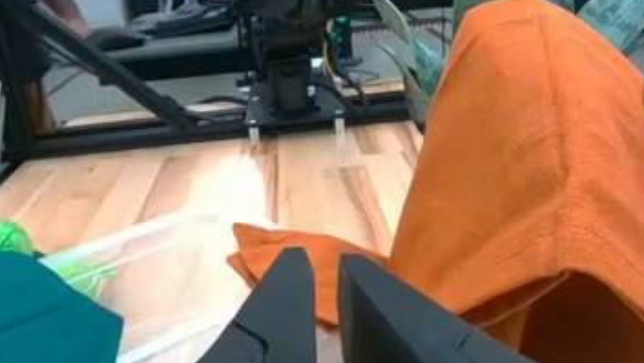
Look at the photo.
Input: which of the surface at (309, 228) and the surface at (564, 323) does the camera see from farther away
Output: the surface at (309, 228)
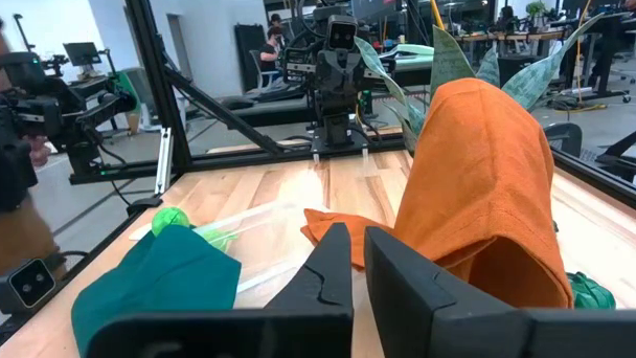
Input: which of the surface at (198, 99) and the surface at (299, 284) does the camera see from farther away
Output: the surface at (198, 99)
